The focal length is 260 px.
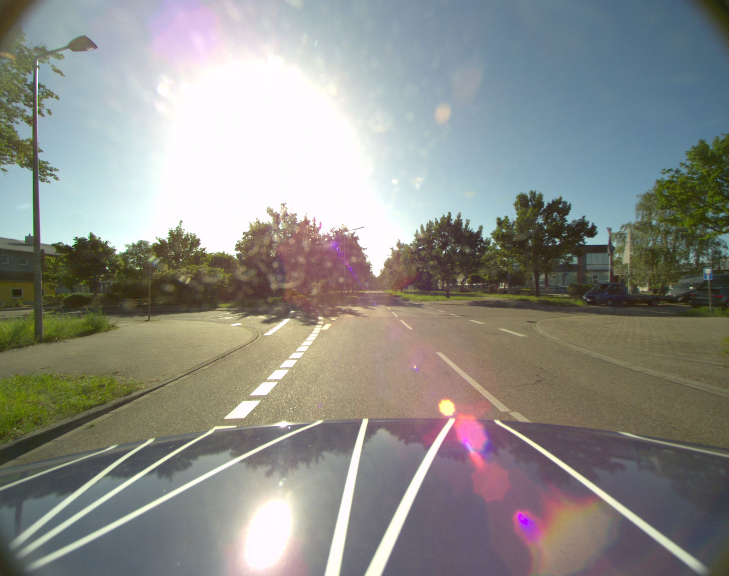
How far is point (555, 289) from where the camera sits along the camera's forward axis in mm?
46809

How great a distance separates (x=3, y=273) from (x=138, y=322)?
37277 millimetres

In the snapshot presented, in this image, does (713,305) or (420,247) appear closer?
(713,305)

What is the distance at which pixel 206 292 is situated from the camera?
79.2ft

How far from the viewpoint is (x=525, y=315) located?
16.3 meters

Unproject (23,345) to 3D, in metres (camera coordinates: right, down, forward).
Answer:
(-9.39, 1.49, 7.01)

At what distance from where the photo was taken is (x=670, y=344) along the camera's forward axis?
7.20m

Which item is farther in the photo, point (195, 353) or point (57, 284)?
point (57, 284)

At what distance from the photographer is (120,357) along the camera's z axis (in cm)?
653

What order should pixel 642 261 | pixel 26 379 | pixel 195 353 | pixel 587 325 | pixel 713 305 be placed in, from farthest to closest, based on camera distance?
pixel 642 261, pixel 713 305, pixel 587 325, pixel 195 353, pixel 26 379

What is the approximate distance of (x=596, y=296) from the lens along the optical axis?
22621mm

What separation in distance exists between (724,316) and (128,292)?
38.6 metres

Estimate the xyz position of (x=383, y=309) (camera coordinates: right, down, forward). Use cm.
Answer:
(142, 148, 2060)

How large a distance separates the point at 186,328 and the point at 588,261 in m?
61.2

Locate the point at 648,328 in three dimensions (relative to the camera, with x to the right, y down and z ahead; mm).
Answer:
(10986, 1479, 9943)

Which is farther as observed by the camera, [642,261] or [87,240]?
[642,261]

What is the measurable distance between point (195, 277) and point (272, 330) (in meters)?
17.1

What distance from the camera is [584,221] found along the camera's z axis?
26.0m

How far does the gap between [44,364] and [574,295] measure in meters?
37.3

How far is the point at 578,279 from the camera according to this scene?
4707 cm

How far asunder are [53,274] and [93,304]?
17259 mm

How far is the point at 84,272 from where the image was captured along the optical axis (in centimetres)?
2130

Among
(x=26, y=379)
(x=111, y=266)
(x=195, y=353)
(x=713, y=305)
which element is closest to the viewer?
(x=26, y=379)
